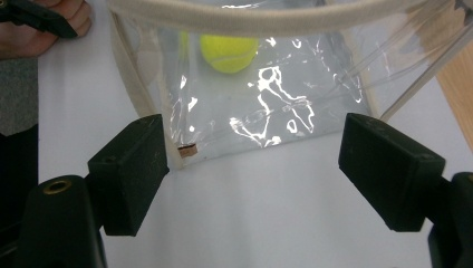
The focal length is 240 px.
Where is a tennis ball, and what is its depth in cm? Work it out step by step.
Location: (229, 53)
Endpoints: (202, 53), (253, 56)
Span in the image = √((253 − 202)² + (56 − 53)²) = 51 px
Real span ≈ 5.7 cm
Distance = focal length × real span / span in the image = 240 × 5.7 / 51 = 26.8 cm
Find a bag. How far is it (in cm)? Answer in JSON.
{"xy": [350, 53], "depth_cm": 31.5}
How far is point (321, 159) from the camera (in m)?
0.280
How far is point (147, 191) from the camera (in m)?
0.082
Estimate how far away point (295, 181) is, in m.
0.273
